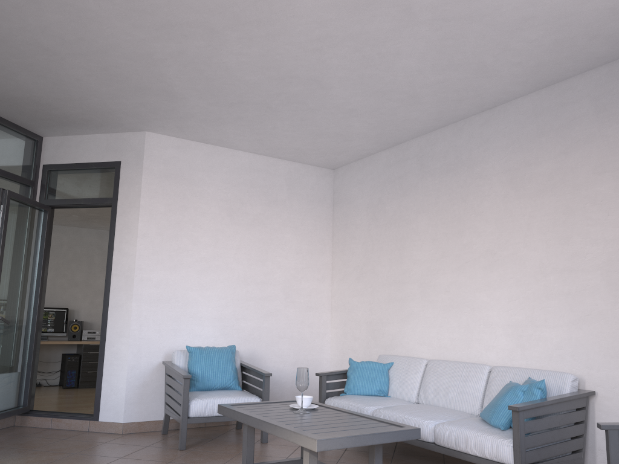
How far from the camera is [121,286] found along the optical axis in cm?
515

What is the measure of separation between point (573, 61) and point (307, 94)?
6.49 feet

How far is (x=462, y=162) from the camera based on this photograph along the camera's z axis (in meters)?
4.81

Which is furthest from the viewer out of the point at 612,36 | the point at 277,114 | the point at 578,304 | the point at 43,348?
the point at 43,348

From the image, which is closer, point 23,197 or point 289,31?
point 289,31

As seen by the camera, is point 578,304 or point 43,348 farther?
point 43,348

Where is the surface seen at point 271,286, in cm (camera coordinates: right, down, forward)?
(-42, 60, 591)

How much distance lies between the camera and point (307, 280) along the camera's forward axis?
6.17 m

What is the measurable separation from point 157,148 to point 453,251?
10.1 ft

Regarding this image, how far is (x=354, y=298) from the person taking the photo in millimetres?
5937

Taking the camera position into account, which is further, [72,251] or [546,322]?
[72,251]

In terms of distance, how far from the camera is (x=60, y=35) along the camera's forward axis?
358cm

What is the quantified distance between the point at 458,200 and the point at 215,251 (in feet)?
8.21

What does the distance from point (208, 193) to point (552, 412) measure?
3.79 metres

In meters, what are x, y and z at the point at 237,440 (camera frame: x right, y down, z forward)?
(-0.64, 1.85, 4.76)

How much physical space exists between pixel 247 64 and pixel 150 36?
0.71 metres

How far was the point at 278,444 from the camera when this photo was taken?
15.3 ft

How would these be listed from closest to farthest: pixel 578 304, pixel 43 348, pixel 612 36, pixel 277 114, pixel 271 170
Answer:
pixel 612 36, pixel 578 304, pixel 277 114, pixel 271 170, pixel 43 348

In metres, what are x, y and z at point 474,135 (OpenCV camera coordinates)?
(1.45, -0.85, 4.73)

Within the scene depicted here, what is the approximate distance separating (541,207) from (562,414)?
1530 millimetres

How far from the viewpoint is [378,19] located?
3297mm

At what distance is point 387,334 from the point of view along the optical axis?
5.41 metres

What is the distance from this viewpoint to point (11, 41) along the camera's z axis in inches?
144
